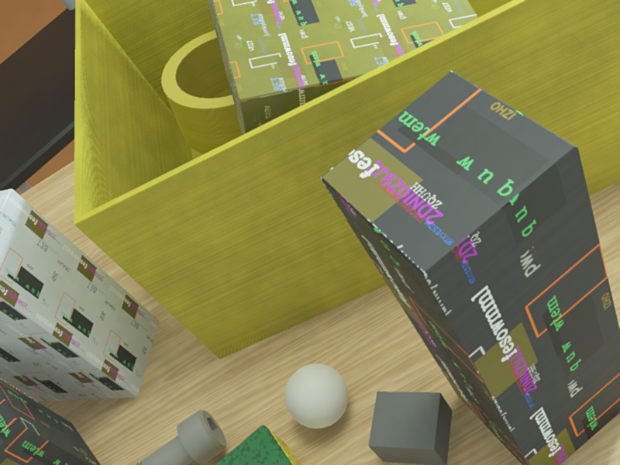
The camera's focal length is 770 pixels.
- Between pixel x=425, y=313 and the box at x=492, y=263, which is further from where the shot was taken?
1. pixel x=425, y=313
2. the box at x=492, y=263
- 1.
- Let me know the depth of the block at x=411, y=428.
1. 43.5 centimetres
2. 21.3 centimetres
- 1.
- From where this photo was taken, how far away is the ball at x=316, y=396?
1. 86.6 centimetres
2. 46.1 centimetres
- 2.
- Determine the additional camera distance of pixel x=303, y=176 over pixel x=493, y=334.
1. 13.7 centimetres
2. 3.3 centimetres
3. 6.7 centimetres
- 1.
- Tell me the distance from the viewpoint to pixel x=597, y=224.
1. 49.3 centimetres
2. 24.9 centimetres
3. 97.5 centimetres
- 1.
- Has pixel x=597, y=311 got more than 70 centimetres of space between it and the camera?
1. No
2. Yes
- 1.
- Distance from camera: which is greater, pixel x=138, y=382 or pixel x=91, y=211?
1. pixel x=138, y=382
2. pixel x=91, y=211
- 1.
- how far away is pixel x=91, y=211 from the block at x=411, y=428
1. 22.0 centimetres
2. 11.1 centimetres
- 1.
